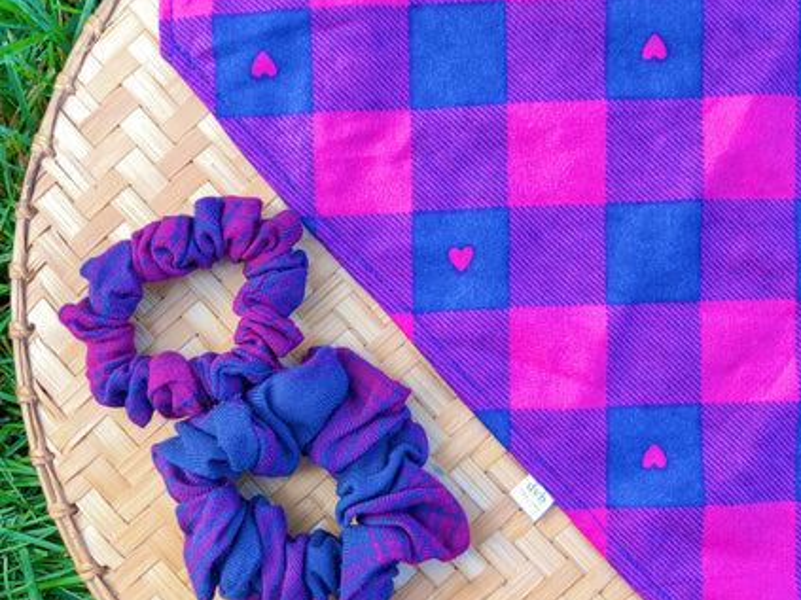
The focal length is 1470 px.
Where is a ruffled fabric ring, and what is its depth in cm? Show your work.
Location: (360, 468)
Endpoints: (178, 513), (440, 483)
Apparent size = √((440 - 178)² + (513 - 483)²) = 264 px
Physical size ≈ 10.0 cm
Depth = focal length × physical size / apparent size = 1470 × 10.0 / 264 = 55.7 cm
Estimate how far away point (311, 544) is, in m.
0.565
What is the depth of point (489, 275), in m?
0.584
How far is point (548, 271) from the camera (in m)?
0.584
